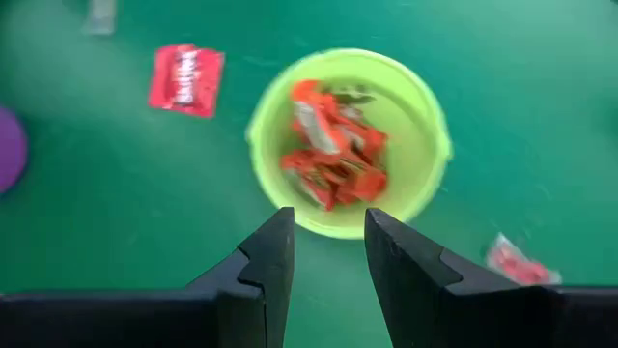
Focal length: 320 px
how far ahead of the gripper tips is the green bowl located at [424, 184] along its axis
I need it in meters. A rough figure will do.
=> 0.13m
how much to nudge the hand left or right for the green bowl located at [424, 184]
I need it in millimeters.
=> right by 79mm
